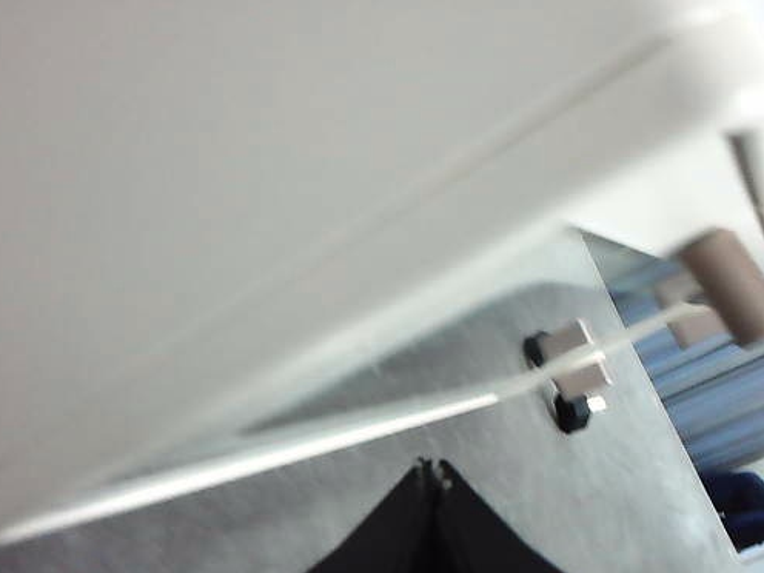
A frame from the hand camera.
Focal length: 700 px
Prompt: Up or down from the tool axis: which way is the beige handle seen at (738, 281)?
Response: The gripper should go up.

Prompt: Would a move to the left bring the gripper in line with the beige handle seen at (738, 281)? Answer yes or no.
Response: No.

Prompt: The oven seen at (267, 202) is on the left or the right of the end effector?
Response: Left, that's it.

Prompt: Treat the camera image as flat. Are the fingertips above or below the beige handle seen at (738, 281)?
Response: In the camera image, the fingertips are below the beige handle seen at (738, 281).

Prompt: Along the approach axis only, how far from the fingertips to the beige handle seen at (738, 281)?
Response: Approx. 56 millimetres.

